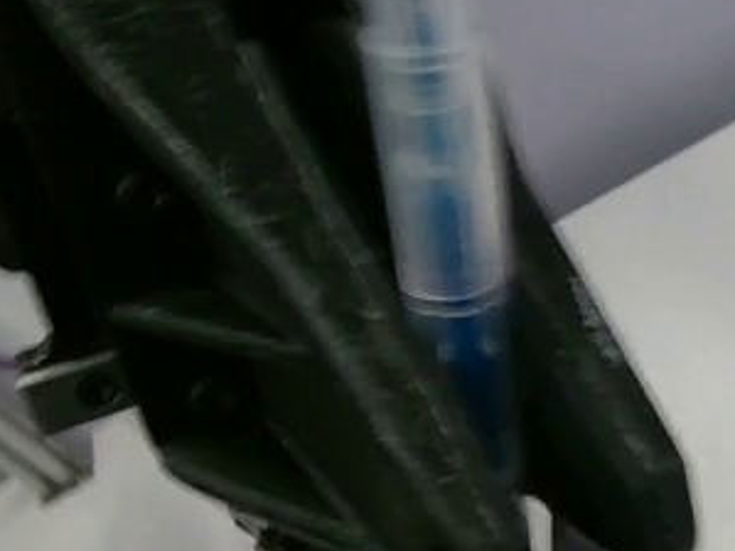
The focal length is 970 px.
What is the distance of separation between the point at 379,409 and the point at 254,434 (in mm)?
51

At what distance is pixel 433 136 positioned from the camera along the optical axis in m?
0.090

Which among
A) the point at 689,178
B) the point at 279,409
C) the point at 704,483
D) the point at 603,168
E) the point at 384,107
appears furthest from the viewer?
the point at 603,168

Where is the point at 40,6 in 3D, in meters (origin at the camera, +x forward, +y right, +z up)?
(0.113, -0.034, 0.028)

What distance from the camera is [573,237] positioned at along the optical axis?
2.276 feet

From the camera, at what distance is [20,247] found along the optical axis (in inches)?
6.06

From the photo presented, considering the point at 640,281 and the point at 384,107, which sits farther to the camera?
the point at 640,281

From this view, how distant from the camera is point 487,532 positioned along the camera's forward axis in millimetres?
86

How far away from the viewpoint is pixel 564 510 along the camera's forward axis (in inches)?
3.81

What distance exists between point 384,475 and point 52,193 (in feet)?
0.216

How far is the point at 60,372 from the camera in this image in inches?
6.00

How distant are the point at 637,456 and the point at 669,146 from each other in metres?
0.711

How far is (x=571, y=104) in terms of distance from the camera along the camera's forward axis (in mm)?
721

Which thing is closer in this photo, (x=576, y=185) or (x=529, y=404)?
(x=529, y=404)

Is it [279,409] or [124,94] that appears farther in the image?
[279,409]

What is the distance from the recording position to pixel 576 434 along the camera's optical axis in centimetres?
8.9

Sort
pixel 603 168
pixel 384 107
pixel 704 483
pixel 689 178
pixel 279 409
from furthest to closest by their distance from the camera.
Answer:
pixel 603 168 > pixel 689 178 > pixel 704 483 > pixel 279 409 > pixel 384 107

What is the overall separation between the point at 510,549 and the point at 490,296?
0.080ft

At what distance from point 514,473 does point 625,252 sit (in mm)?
585

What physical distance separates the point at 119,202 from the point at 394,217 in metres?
0.055

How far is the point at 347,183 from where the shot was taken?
112 mm

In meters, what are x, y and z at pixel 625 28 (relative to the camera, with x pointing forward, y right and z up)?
(0.697, 0.186, 0.178)

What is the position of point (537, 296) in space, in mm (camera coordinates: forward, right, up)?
(95, 17, -2)
